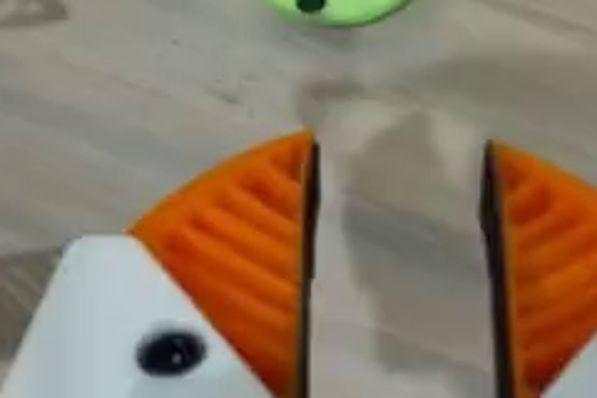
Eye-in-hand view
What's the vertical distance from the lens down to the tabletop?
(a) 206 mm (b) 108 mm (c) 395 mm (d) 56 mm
(c)

